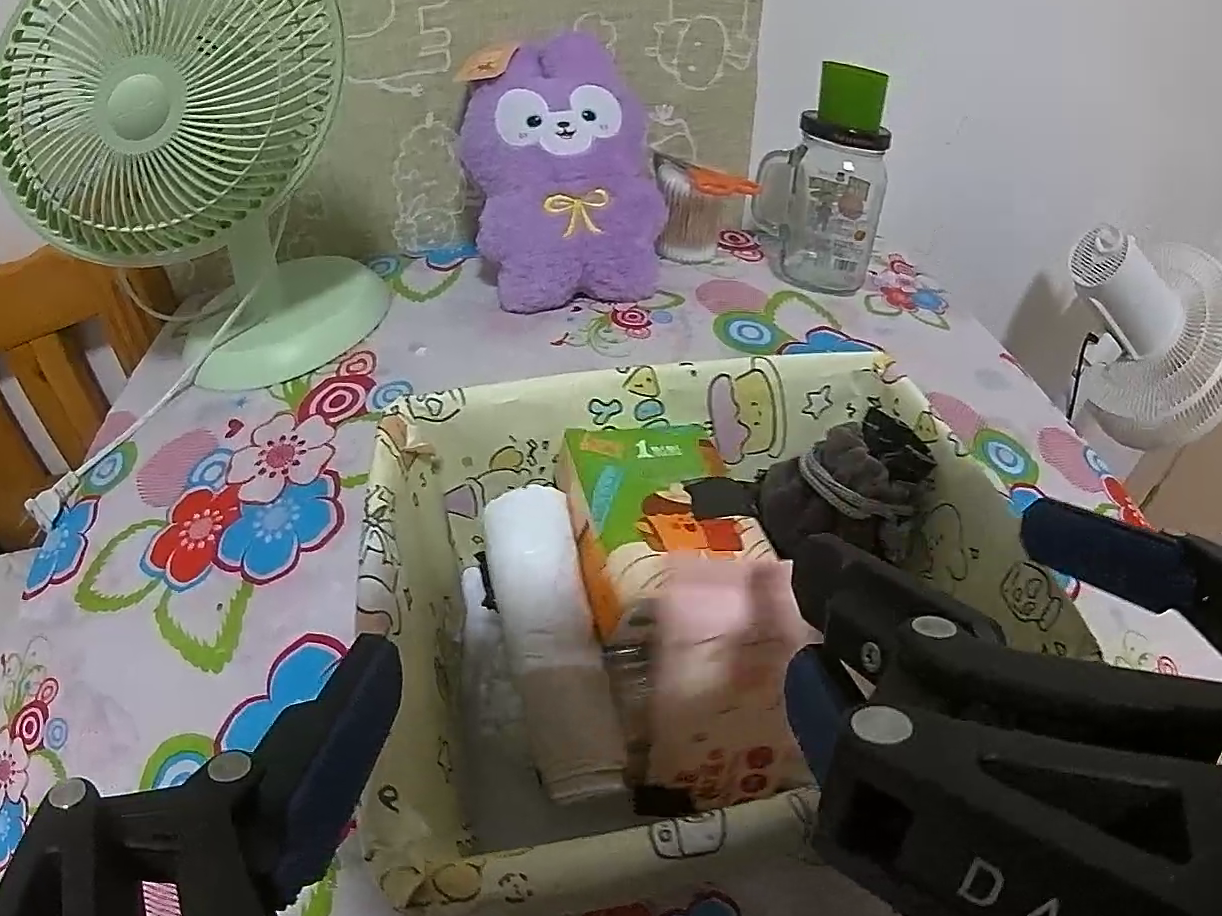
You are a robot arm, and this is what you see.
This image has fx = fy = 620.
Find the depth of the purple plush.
about 38.0 centimeters

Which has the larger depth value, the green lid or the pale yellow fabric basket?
the green lid

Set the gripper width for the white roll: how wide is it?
about 2.5 centimeters

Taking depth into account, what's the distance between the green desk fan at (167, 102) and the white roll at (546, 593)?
about 28.9 centimeters

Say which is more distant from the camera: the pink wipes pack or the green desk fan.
the green desk fan

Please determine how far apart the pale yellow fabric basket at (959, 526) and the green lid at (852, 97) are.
about 34.5 centimeters

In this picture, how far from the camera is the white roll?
about 17.4 centimeters

